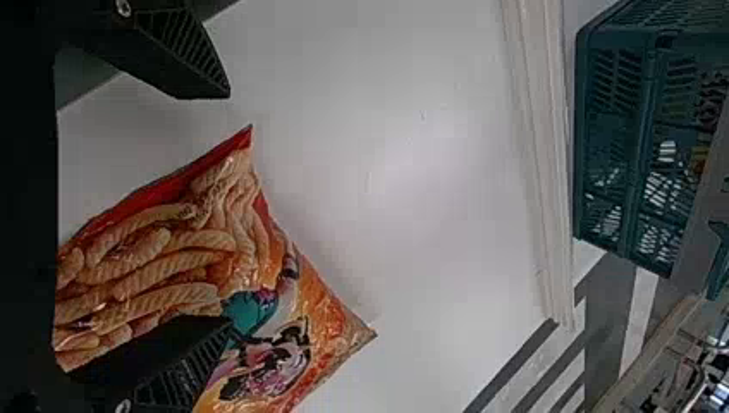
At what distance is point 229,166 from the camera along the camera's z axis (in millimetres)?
191

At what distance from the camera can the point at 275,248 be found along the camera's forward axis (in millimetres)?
212

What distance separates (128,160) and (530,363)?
3.324m

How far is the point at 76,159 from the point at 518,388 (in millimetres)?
3458

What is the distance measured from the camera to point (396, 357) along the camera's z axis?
400 mm

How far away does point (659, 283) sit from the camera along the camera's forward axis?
436.4cm

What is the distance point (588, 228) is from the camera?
49.2 cm

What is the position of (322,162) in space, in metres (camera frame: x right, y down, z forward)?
(-0.033, -0.029, 0.257)

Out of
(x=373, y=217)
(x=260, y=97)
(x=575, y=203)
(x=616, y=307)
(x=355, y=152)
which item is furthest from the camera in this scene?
(x=616, y=307)

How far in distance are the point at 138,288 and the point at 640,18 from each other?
447 millimetres

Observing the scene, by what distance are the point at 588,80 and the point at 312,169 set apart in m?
0.308

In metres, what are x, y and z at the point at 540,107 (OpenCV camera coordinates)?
(0.155, -0.089, 0.338)

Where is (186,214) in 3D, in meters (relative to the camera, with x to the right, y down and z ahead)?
(-0.089, 0.005, 0.181)

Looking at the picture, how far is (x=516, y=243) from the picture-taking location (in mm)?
450

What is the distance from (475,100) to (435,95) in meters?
0.047

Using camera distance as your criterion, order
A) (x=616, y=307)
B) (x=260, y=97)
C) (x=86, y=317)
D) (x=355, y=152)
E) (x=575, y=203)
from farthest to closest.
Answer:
(x=616, y=307), (x=575, y=203), (x=355, y=152), (x=260, y=97), (x=86, y=317)

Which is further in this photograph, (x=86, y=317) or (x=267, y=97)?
(x=267, y=97)

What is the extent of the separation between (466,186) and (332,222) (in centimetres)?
14.4

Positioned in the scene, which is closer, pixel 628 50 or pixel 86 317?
pixel 86 317

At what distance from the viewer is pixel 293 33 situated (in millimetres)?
213

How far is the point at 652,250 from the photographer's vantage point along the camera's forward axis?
43.2cm

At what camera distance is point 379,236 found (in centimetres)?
31.6
